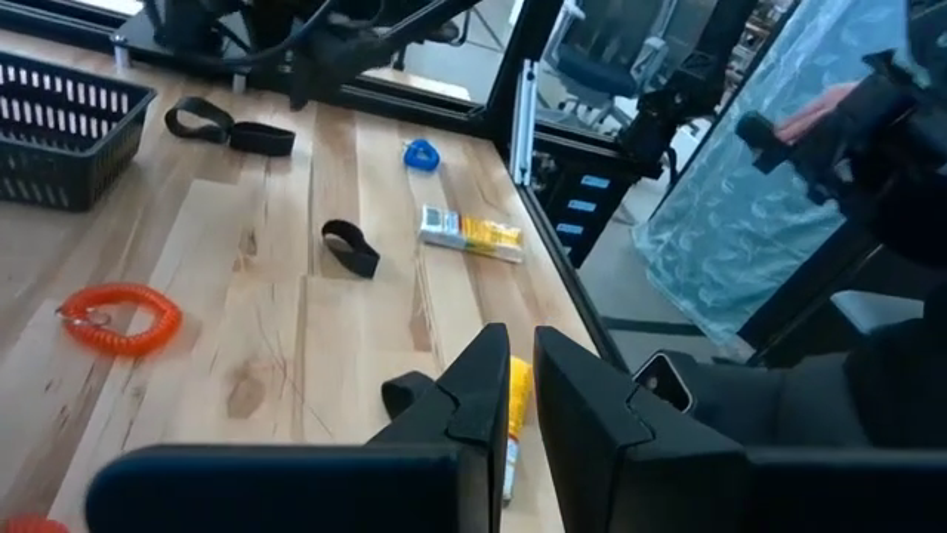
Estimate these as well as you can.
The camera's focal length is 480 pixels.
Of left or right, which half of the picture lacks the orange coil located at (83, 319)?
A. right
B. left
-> A
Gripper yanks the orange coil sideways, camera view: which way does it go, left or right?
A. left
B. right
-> B
